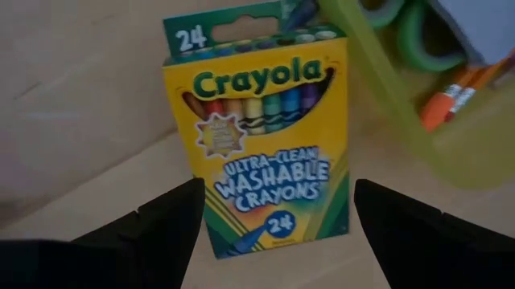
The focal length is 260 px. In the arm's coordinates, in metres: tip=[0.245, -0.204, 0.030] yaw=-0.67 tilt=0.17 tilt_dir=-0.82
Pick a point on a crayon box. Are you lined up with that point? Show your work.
Crayon box: pixel (259, 124)
Going straight down, the gripper lands at: (277, 180)
Offset right in the image ~ -0.009 m
Offset up in the image ~ 0.027 m
Image right, in the arm's axes = (cos(yaw), sin(yaw)) = (cos(-0.67), sin(-0.67)) = (0.784, -0.621)
Image up, in the arm's axes = (-sin(yaw), cos(yaw)) = (0.621, 0.784)
Move = offset right * image right + offset up * image up = -0.009 * (0.784, -0.621) + 0.027 * (0.621, 0.784) = (0.010, 0.027) m
New position = tip + move = (0.245, -0.204) + (0.010, 0.027) = (0.255, -0.177) m
Distance to move = sqrt(0.010**2 + 0.027**2) = 0.029 m
Lined up (within 0.02 m)? 0.029 >= 0.02, so no
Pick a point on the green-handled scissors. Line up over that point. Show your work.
Green-handled scissors: pixel (406, 28)
Going straight down, the gripper lands at: (277, 180)
Offset right in the image ~ 0.061 m
Offset up in the image ~ 0.065 m
Image right, in the arm's axes = (cos(yaw), sin(yaw)) = (cos(-0.67), sin(-0.67)) = (0.784, -0.621)
Image up, in the arm's axes = (-sin(yaw), cos(yaw)) = (0.621, 0.784)
Move = offset right * image right + offset up * image up = 0.061 * (0.784, -0.621) + 0.065 * (0.621, 0.784) = (0.088, 0.013) m
New position = tip + move = (0.245, -0.204) + (0.088, 0.013) = (0.333, -0.191) m
Distance to move = sqrt(0.088**2 + 0.013**2) = 0.089 m
Lined up to begin with (within 0.02 m)? 0.089 >= 0.02, so no
